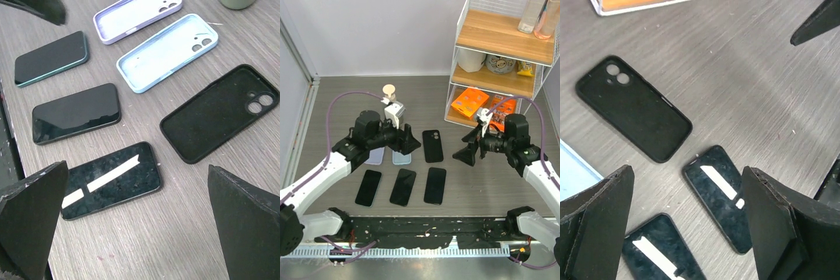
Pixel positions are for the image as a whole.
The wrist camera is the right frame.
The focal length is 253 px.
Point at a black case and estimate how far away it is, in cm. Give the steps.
Location: (633, 108)
Opposite edges: (590, 69), (679, 147)
Span in the image = sqrt((679 - 590)^2 + (147 - 69)^2) = 118 px
Actual span ≈ 15.4 cm
Depth = focal length * actual span / span in the image = 253 * 15.4 / 118 = 33.0 cm
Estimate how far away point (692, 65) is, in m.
0.389
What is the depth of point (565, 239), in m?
0.066
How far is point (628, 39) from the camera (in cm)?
36.0
